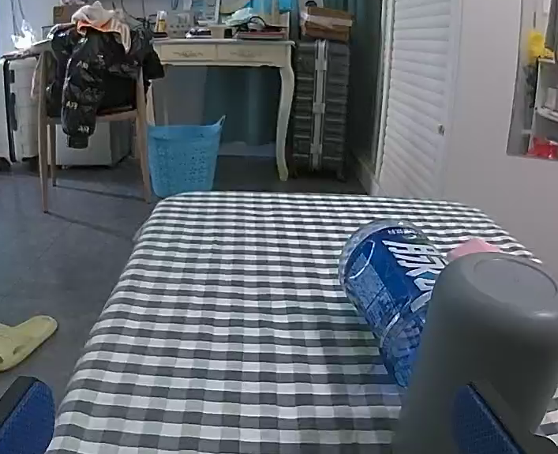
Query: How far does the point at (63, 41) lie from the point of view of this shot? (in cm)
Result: approximately 158.4 cm
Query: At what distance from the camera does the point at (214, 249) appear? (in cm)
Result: approximately 43.5 cm
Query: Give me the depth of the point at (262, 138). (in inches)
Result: approximately 108.7 in
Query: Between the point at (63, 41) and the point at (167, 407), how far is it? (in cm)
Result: approximately 171.8 cm
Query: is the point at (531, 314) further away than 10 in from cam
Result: no
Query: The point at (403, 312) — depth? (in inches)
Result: approximately 9.9 in
